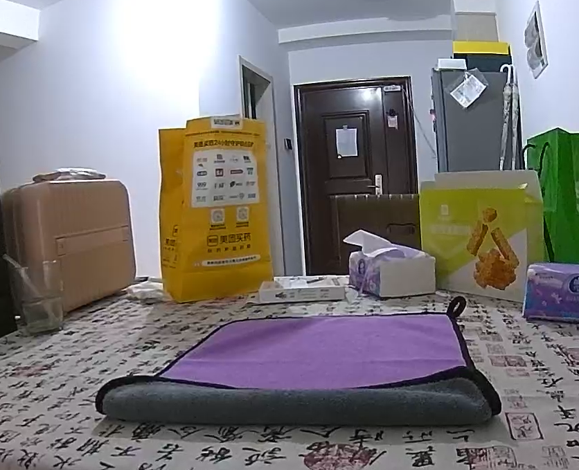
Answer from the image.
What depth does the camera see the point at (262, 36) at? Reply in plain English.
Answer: The point at (262, 36) appears at a camera distance of 443.0 cm.
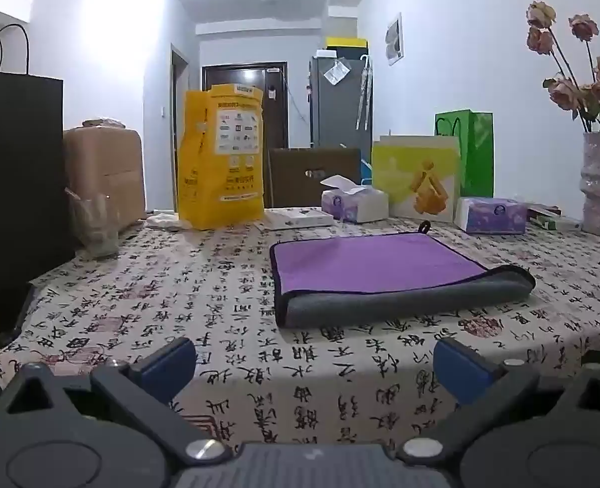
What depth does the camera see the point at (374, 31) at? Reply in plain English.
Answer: The point at (374, 31) appears at a camera distance of 291.0 cm.
